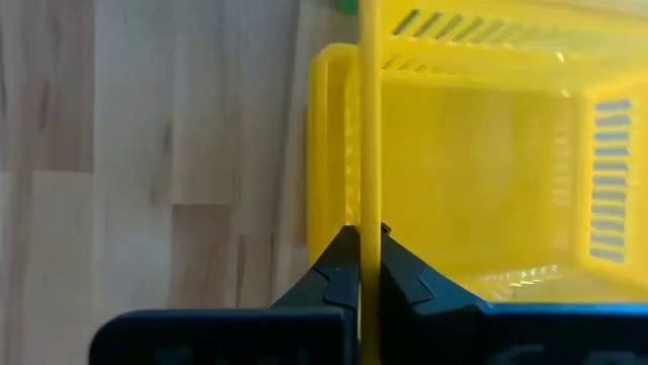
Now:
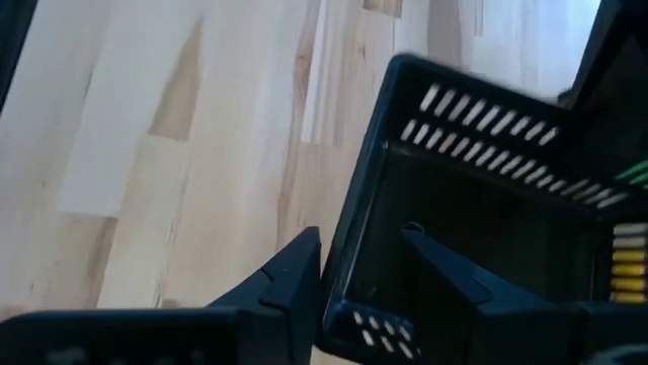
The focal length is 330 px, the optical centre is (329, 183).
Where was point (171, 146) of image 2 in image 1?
out of view
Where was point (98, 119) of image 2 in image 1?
out of view
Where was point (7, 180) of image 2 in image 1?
out of view
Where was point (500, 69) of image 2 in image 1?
out of view
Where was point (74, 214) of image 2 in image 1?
out of view
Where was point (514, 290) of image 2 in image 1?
on the gripper
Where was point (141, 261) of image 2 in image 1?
out of view
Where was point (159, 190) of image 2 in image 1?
out of view
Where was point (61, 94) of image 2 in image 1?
out of view
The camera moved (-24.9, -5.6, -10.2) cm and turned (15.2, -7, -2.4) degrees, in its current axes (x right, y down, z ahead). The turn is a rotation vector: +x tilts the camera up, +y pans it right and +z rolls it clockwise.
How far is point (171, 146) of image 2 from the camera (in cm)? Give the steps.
In image 1: out of view, so can't triangulate
Depth ≈ 26.7 cm
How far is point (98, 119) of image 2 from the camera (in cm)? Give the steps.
In image 1: out of view, so can't triangulate
Depth ≈ 25.7 cm
